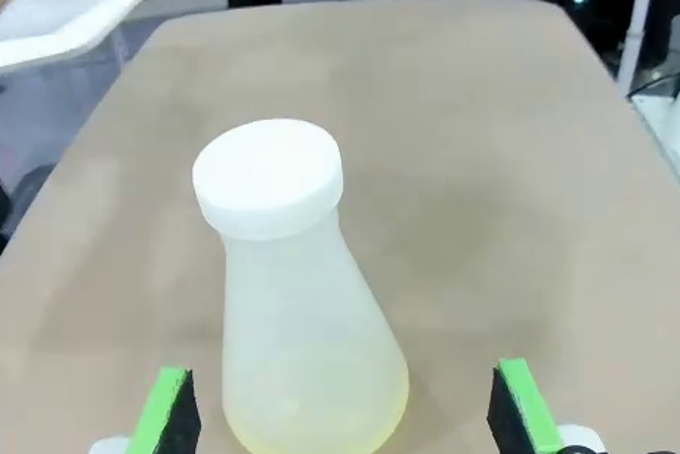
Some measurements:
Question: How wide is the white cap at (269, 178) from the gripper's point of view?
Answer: Approx. 4.9 centimetres

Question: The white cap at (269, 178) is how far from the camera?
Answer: Approx. 17.2 centimetres

